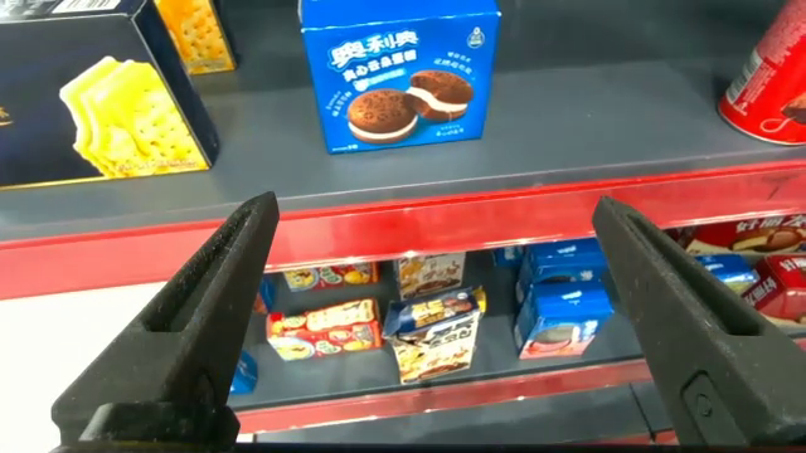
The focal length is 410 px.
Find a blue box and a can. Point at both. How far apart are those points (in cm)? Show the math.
Blue box: at (375, 42), depth ≈ 23.1 cm
Can: at (762, 105), depth ≈ 27.4 cm
Gap in the image plane ≈ 25.7 cm
Depth gap = 27.4 - 23.1 = 4.3 cm
Straight-line distance = √(gap in the image plane² + depth gap²) = √(25.7² + 4.3²) = 26.1 cm
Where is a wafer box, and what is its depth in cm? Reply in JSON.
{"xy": [105, 120], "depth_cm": 24.1}
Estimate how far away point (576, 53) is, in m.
0.360
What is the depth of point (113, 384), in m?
0.066
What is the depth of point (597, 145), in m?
0.285
